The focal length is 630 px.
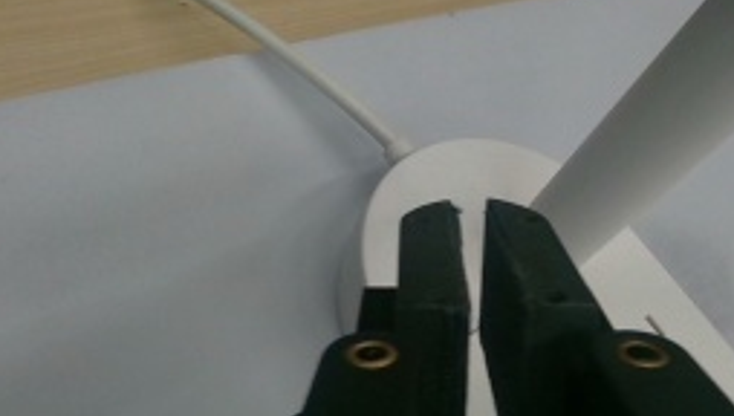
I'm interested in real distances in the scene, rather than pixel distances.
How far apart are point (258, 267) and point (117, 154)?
0.192 feet

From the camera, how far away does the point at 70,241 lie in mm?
186

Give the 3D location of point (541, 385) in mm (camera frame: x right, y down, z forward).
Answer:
(21, 22, 75)

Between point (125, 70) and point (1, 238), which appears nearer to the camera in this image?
point (1, 238)

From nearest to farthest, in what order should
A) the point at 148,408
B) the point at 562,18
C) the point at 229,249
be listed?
the point at 148,408 → the point at 229,249 → the point at 562,18

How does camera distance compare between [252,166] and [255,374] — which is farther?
[252,166]

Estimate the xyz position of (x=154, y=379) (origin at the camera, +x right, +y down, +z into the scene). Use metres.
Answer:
(-0.057, 0.046, 0.172)

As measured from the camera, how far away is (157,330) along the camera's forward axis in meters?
0.179

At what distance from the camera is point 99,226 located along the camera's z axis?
0.191m

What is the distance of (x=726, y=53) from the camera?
0.347ft

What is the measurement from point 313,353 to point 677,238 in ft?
0.538

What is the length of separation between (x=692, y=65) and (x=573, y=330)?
6.6cm

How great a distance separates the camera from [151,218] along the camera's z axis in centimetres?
19.7

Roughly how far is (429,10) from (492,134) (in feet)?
0.329

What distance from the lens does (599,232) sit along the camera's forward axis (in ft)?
0.492

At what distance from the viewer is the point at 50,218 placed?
18.9 cm

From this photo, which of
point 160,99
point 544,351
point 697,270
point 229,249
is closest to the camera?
point 544,351

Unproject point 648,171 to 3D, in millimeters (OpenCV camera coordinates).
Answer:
(60, -8, 130)

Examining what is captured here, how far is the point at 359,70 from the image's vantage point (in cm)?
25.5

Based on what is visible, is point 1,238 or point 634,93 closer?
point 634,93

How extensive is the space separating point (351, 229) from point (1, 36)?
0.499ft

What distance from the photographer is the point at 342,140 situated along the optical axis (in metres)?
0.233

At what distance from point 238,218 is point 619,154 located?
0.121m
